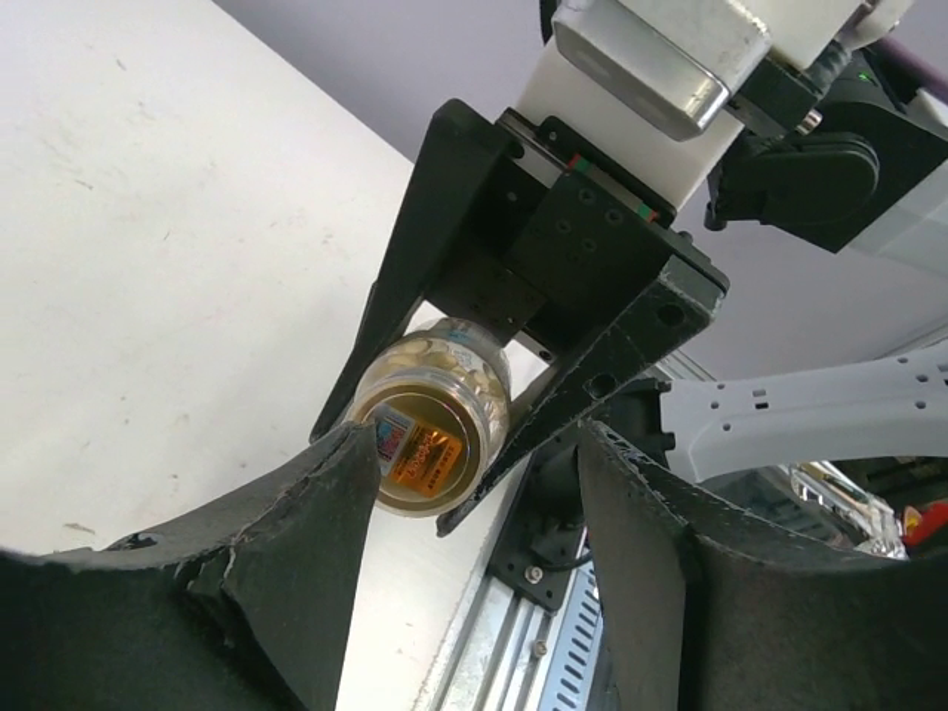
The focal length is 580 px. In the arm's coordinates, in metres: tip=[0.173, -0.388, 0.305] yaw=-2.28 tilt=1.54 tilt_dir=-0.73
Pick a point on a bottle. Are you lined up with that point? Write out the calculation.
Bottle: at (436, 391)
Spot straight below the gripper: (467, 438)
Error right in the picture ≈ -0.011 m
Error up in the picture ≈ 0.009 m
Picture right, in the arm's axes = (cos(yaw), sin(yaw)) = (cos(-2.28), sin(-2.28)) = (-0.651, -0.759)
Picture up, in the arm's axes = (-sin(yaw), cos(yaw)) = (0.759, -0.651)
Move = error right · picture right + error up · picture up = -0.011 · (-0.651, -0.759) + 0.009 · (0.759, -0.651) = (0.014, 0.002) m
New position = tip + move = (0.173, -0.388) + (0.014, 0.002) = (0.187, -0.386) m
Length of the move = √(0.014² + 0.002²) = 0.014 m
Lined up (within 0.02 m)? 0.014 < 0.02, so yes
